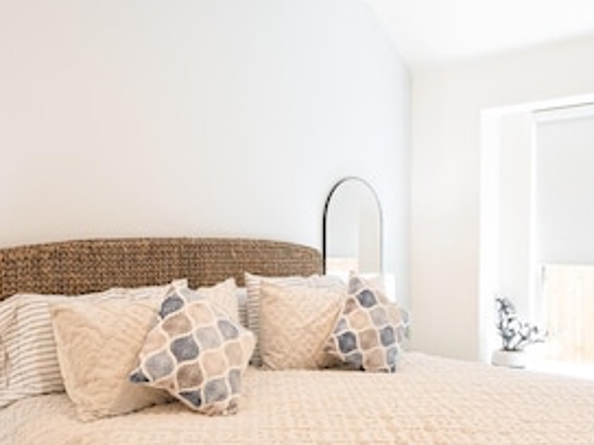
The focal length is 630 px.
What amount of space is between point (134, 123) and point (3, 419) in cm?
139

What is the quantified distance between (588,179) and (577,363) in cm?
121

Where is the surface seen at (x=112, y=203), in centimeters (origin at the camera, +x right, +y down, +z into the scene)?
(-82, -8, 277)

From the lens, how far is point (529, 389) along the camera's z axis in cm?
229

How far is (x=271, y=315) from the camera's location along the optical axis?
9.04 feet

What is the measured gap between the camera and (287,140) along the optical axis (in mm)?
3584

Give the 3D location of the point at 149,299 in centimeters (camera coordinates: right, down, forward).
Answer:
(-55, 29, 230)

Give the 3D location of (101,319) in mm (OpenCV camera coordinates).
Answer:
(-662, 328, 2089)

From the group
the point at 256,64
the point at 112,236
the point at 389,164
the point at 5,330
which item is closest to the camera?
the point at 5,330

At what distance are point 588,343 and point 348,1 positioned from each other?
2.71 meters

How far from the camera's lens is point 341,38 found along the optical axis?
3952mm

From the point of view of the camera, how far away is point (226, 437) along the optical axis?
1728 millimetres

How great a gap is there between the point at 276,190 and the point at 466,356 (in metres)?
1.79

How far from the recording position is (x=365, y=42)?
13.6 feet

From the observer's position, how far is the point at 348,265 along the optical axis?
392 centimetres

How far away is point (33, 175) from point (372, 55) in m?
2.48

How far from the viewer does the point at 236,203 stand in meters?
3.31

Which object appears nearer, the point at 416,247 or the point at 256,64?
the point at 256,64

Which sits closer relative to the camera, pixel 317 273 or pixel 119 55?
pixel 119 55

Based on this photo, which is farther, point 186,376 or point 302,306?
point 302,306

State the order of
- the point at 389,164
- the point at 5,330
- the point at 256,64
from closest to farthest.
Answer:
1. the point at 5,330
2. the point at 256,64
3. the point at 389,164

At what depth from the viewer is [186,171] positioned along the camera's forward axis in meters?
3.07

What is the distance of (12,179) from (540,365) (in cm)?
349
